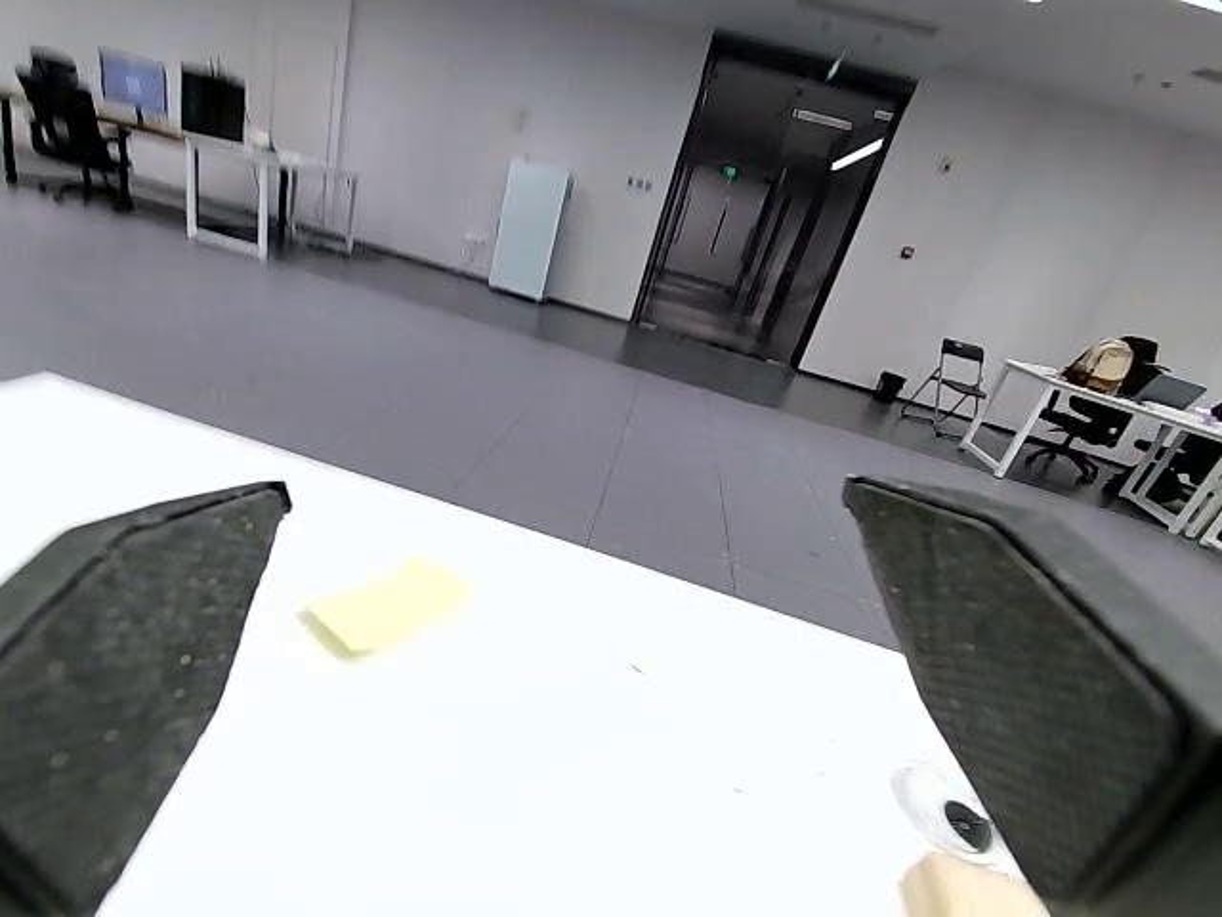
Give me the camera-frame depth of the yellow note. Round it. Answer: 35 cm
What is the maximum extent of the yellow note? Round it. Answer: 9 cm
